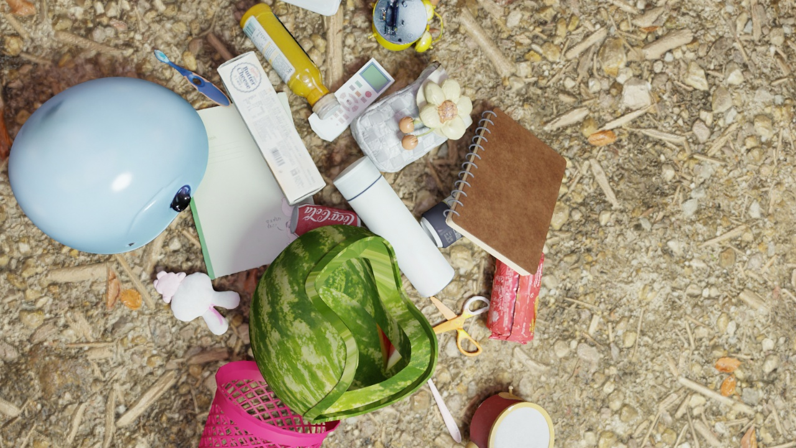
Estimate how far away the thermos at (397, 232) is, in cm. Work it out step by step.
Opposite edges: (347, 167), (443, 289)
Real span across the view ≈ 23.4 cm
Apparent span = sqrt((443 - 347)^2 + (289 - 167)^2) = 155 px
Focal length ≈ 570 px
Distance = focal length * real span / apparent span = 570 * 23.4 / 155 = 86.1 cm
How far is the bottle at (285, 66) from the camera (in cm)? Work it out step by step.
Opposite edges: (248, 9), (332, 113)
Real span across the view ≈ 19.9 cm
Apparent span = sqrt((332 - 248)^2 + (113 - 9)^2) = 134 px
Distance = focal length * real span / apparent span = 570 * 19.9 / 134 = 84.6 cm
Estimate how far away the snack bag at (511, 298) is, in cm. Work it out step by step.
Opposite edges: (542, 254), (530, 341)
Real span across the view ≈ 13.8 cm
Apparent span = sqrt((542 - 530)^2 + (341 - 254)^2) = 88 px
Distance = focal length * real span / apparent span = 570 * 13.8 / 88 = 89.4 cm
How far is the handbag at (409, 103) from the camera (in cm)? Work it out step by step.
Opposite edges: (372, 163), (468, 97)
Real span across the view ≈ 17.2 cm
Apparent span = sqrt((468 - 372)^2 + (163 - 97)^2) = 116 px
Distance = focal length * real span / apparent span = 570 * 17.2 / 116 = 84.5 cm
